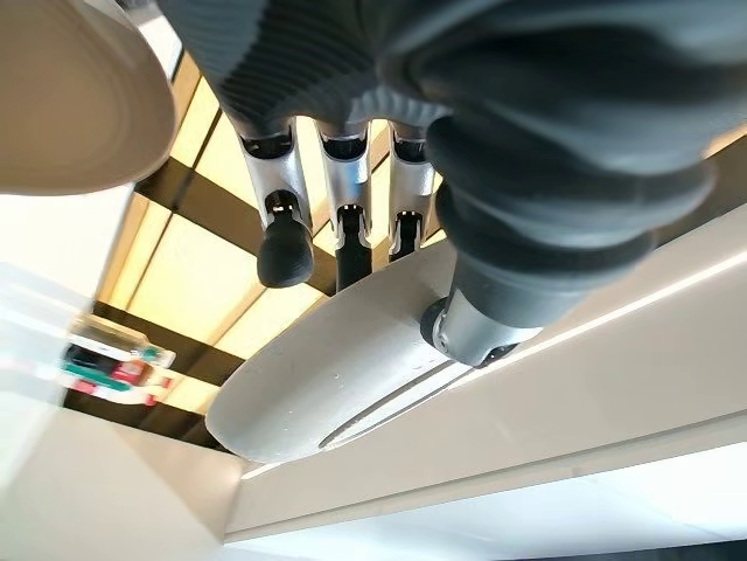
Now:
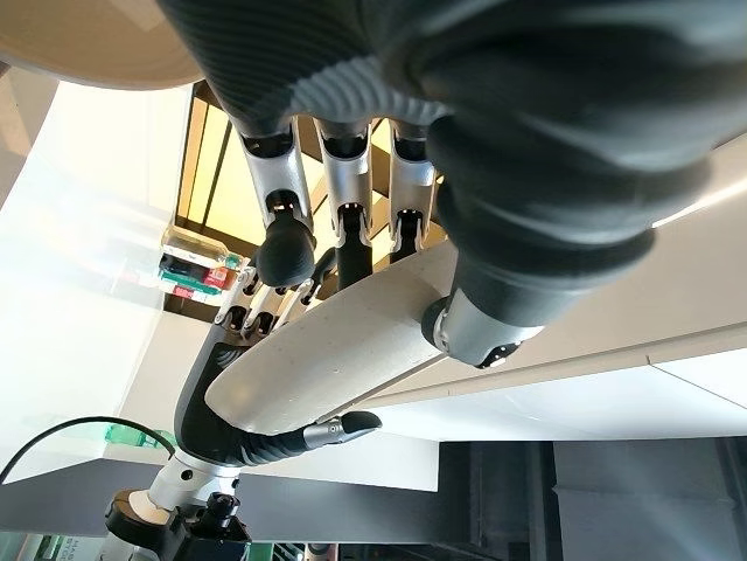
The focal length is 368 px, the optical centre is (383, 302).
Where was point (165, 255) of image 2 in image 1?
[72, 345]
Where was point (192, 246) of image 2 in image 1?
[105, 336]
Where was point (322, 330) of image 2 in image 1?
moved
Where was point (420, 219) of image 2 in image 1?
on the gripper
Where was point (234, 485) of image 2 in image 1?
out of view
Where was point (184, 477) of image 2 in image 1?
out of view
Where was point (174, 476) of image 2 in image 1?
out of view
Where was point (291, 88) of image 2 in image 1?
on the gripper
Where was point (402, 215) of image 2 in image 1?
on the gripper
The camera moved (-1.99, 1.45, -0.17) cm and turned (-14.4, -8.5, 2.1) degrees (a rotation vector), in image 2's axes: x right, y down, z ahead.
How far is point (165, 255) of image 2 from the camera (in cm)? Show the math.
In image 1: (72, 345)
Lens distortion: small
With the camera's turn undone = (72, 345) rotated by (14.4, 8.5, -2.1) degrees = (156, 262)
Disparity in x = 156 − 165 = -9 px, too small to triangulate
Depth ≈ 87.1 cm
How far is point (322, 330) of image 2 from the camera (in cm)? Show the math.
In image 1: it moved, so can't triangulate
Depth ≈ 12.7 cm
